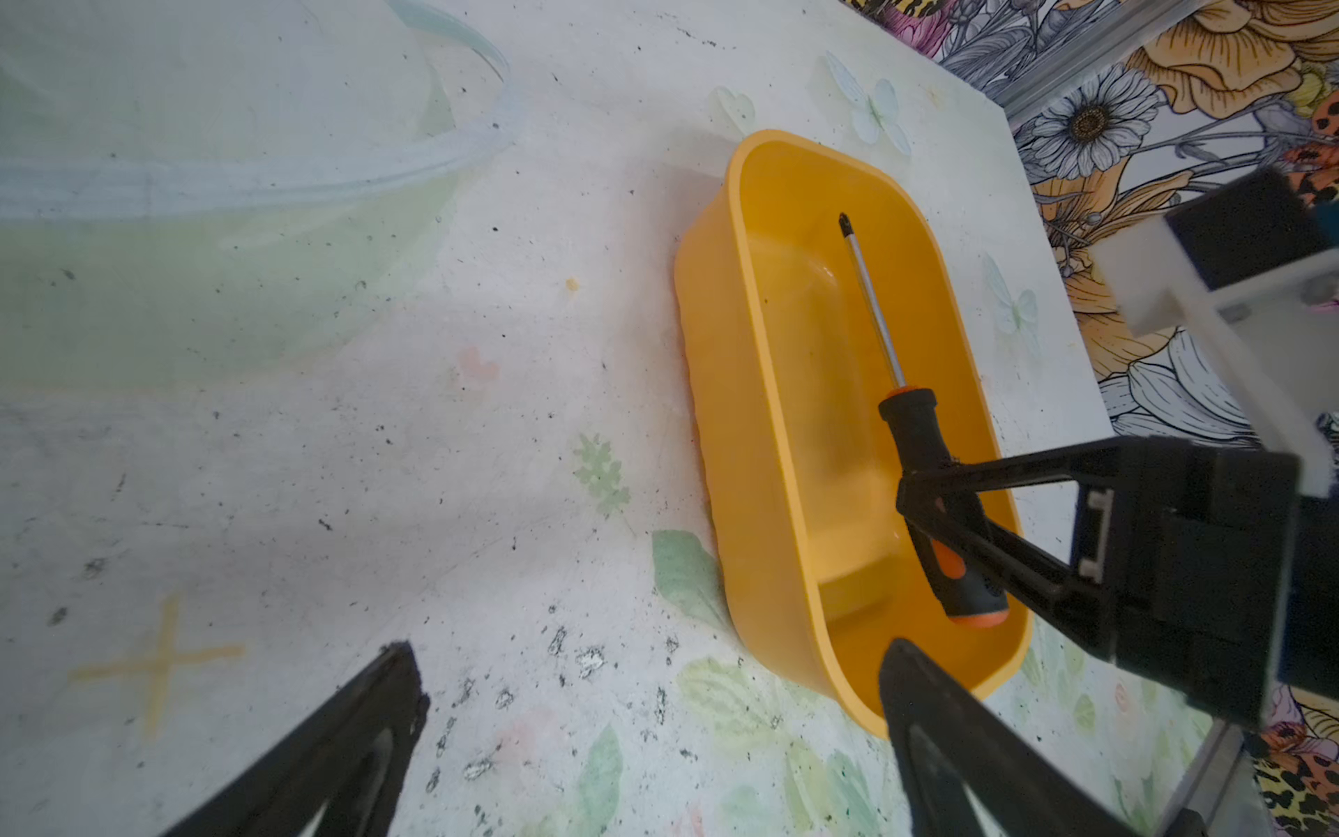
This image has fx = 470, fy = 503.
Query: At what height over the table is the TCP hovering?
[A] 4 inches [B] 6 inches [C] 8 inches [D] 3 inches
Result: [A] 4 inches
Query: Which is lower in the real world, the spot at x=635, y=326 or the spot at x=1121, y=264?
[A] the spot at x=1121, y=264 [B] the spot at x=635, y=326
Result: [B] the spot at x=635, y=326
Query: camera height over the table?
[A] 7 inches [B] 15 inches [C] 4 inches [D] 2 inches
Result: [A] 7 inches
